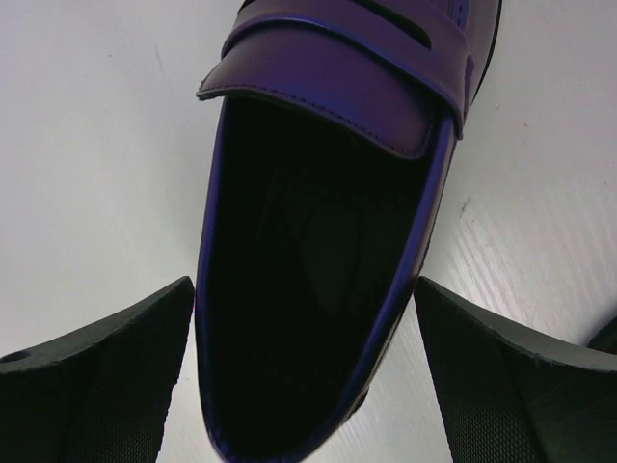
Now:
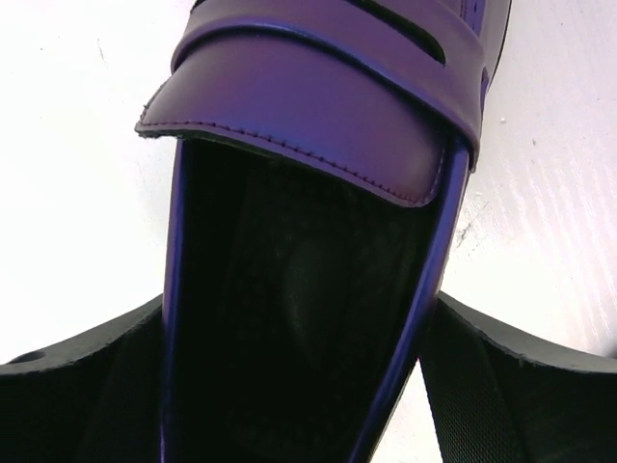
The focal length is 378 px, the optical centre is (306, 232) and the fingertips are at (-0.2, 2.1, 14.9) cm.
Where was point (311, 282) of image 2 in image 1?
[328, 240]
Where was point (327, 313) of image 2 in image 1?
[341, 266]
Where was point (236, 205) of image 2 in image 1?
[268, 174]
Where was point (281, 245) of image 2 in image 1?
[303, 208]
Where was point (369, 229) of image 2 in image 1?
[378, 196]
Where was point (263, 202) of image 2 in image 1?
[290, 172]
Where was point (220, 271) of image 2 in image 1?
[253, 227]
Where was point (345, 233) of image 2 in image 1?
[357, 198]
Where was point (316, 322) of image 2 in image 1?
[332, 274]
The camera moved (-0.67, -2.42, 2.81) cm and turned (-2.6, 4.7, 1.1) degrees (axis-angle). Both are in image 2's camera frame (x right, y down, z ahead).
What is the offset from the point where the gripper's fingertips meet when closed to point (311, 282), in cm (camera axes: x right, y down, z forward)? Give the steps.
Match in image 1: (328, 240)
Lens distortion: small
Without the rotation = (328, 240) rotated by (2.6, -4.7, -1.1) degrees = (297, 223)
Disparity in y = 223 - 282 = -59 px
Pixels from centre = 223 - 232 = -9 px
Depth = (focal length × move down - pixels from centre × move ahead) / disparity = (378 × (-2.42) - (-9) × 2.81) / (-59) = (-914.76 - (-25.29)) / (-59) = -889.47 / (-59) = 15.1 cm
Right of the camera = (x - centre x) × depth / focal length = (311 - 306) × 15.1 / 378 = 0.2 cm
Down from the camera = (y - centre y) × depth / focal length = (282 - 232) × 15.1 / 378 = 2.0 cm
Offset = (right, down, depth) - fingertips = (0.2, 2.0, 15.1) - (-0.2, 2.1, 14.9) = (0.4, -0.1, 0.2) cm
Between the fingers? yes
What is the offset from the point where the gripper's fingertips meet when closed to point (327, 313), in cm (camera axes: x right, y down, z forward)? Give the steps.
Match in image 1: (341, 266)
Lens distortion: small
Without the rotation = (341, 266) rotated by (2.6, -4.7, -1.1) degrees = (310, 248)
Disparity in y = 248 - 313 = -65 px
Pixels from centre = 248 - 232 = 16 px
Depth = (focal length × move down - pixels from centre × move ahead) / disparity = (378 × (-2.42) - 16 × 2.81) / (-65) = (-914.76 - 44.96) / (-65) = -959.72 / (-65) = 14.8 cm
Right of the camera = (x - centre x) × depth / focal length = (327 - 306) × 14.8 / 378 = 0.8 cm
Down from the camera = (y - centre y) × depth / focal length = (313 - 232) × 14.8 / 378 = 3.2 cm
Offset = (right, down, depth) - fingertips = (0.8, 3.2, 14.8) - (-0.2, 2.1, 14.9) = (1.0, 1.1, -0.1) cm
Between the fingers? yes
